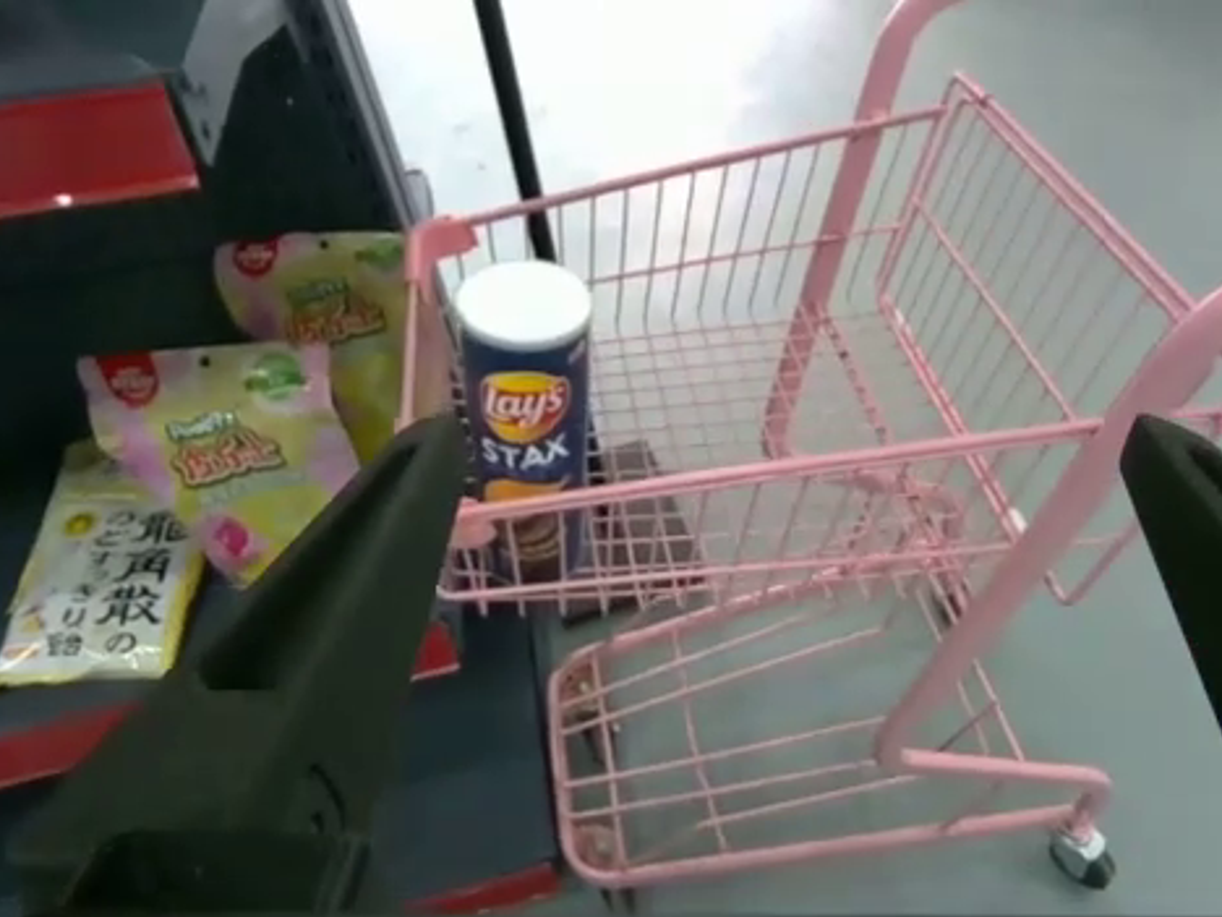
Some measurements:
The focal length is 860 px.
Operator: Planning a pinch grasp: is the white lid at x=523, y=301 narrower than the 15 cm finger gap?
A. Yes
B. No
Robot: A
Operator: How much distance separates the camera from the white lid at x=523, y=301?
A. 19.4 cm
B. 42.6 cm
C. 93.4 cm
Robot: B
